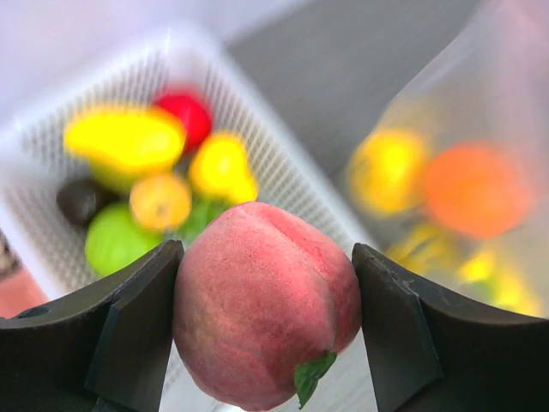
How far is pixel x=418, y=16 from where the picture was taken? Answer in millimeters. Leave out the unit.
541
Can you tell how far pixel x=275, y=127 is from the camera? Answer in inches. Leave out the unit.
13.6
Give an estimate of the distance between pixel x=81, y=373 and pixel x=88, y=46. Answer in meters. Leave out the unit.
0.353
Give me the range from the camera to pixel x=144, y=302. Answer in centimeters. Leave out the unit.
9.9
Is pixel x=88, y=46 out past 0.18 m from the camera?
Yes
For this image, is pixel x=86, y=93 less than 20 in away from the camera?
Yes
